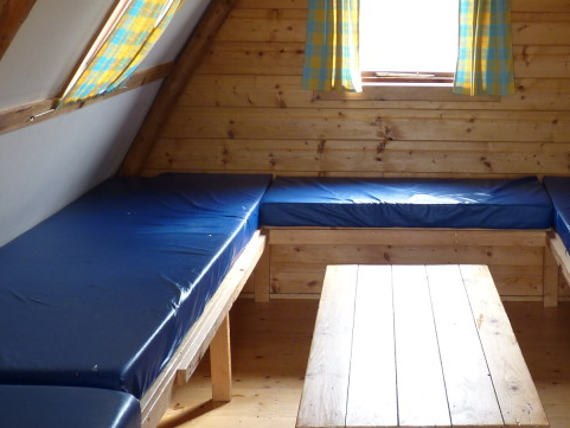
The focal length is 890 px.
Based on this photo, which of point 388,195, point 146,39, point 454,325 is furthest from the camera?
point 388,195

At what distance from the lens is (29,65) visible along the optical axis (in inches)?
111

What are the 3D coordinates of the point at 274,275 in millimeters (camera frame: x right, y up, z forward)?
(-50, -318, 4663)

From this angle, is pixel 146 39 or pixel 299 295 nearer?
pixel 146 39

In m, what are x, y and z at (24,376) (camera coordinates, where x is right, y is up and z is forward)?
(-0.65, -0.41, 2.36)

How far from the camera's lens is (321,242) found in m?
4.20

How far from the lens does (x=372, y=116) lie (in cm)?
456

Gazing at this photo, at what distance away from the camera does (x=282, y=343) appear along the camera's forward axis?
4126mm

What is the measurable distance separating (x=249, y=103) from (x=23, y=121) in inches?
70.0

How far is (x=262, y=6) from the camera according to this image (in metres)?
4.50

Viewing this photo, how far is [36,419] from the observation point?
207cm

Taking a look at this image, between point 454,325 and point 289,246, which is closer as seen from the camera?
point 454,325

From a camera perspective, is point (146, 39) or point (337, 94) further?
point (337, 94)

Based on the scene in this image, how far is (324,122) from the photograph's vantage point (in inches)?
181

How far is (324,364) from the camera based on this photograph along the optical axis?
2610 millimetres

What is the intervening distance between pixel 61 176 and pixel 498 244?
1955 mm

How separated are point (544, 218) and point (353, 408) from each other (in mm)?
2061

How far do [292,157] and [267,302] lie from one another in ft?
2.50

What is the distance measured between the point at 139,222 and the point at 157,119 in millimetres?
931

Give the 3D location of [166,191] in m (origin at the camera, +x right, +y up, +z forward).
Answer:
(-0.55, 0.11, 4.30)

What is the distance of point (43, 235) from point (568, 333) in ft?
7.73

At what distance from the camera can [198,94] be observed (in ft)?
15.2

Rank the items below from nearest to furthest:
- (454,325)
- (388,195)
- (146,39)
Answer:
(454,325), (146,39), (388,195)
